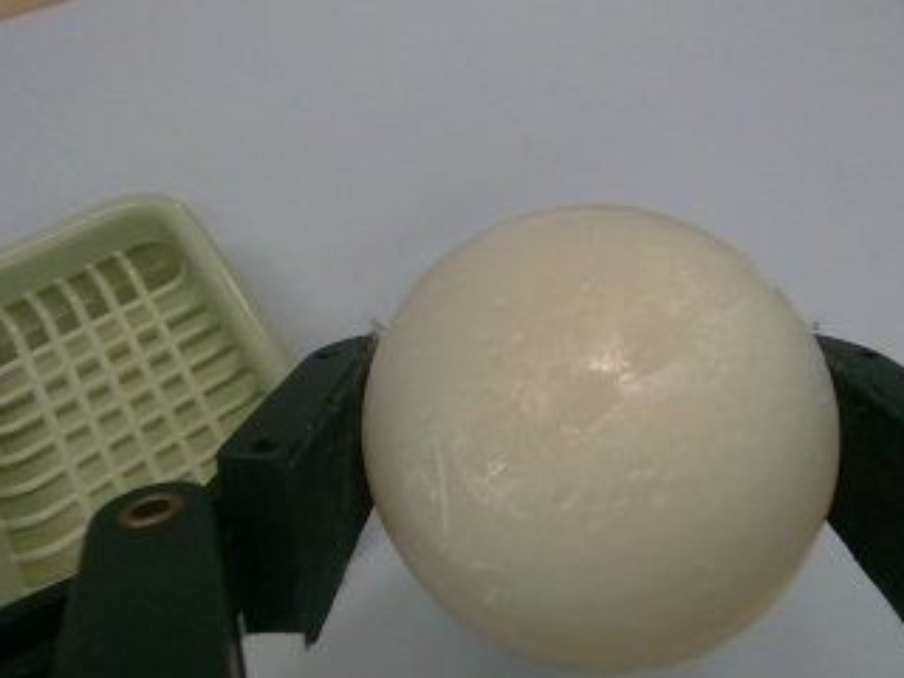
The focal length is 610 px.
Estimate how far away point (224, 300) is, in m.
0.168
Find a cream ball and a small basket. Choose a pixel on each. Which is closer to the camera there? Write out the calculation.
Cream ball: at (603, 413), depth ≈ 7.0 cm
Small basket: at (105, 351), depth ≈ 17.6 cm
Compare the depths: 7.0 < 17.6
Answer: cream ball
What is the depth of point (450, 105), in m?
0.255
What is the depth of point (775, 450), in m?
0.071
